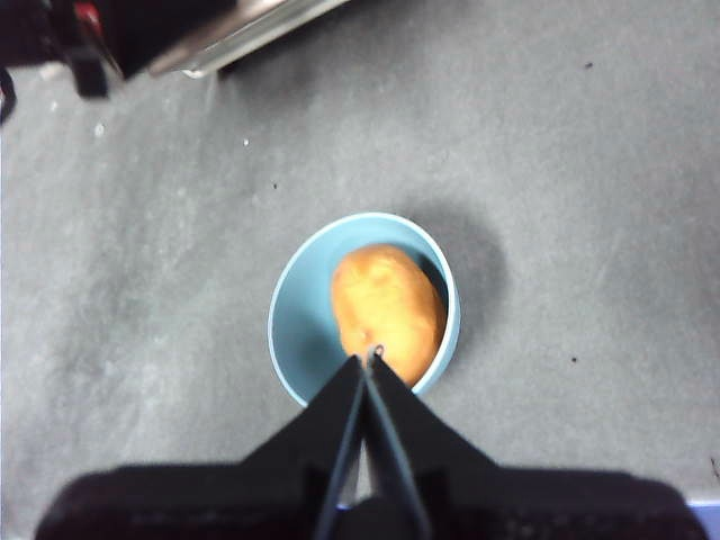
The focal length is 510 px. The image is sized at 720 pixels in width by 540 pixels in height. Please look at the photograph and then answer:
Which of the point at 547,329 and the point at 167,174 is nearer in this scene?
the point at 547,329

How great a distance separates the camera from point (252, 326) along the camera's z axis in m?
0.390

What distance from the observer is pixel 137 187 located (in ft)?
1.688

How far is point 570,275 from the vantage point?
0.287 meters

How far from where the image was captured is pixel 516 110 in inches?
13.15

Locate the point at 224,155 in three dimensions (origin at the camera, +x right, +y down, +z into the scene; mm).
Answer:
(-132, -103, 464)

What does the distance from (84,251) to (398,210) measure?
0.358 m

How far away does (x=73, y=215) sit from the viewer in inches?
21.90

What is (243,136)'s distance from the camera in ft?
1.507

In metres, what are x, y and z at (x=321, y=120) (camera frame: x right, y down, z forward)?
(-0.039, -0.122, 0.419)

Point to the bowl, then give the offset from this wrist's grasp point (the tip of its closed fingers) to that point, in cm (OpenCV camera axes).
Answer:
[298,339], offset (-4.4, 1.9, 18.6)

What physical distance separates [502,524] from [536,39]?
35.5 cm

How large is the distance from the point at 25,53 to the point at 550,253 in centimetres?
30.8

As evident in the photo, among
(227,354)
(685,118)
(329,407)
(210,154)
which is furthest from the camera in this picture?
(210,154)

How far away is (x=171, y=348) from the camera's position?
0.425 m

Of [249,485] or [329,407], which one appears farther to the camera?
[329,407]

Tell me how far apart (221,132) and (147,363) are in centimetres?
21.9

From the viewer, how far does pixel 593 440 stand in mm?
258
